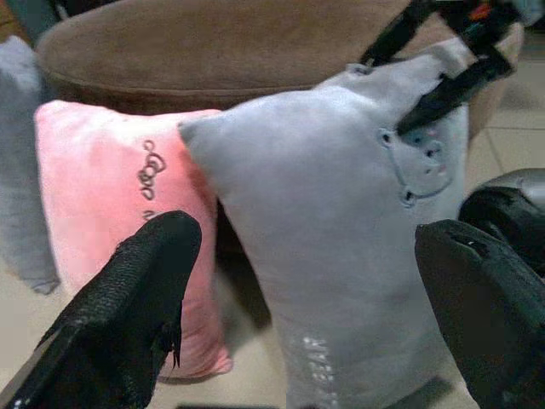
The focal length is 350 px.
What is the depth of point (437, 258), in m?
0.090
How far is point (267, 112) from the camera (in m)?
0.291
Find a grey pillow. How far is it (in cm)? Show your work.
Position in the image: (25, 250)
Endpoints: (17, 38), (30, 286)
Apparent size = √((30 - 17)² + (286 - 38)²) = 248 px
Actual size ≈ 44.0 cm
Depth = focal length · actual size / apparent size = 350 · 44.0 / 248 = 62.1 cm
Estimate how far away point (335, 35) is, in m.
0.390
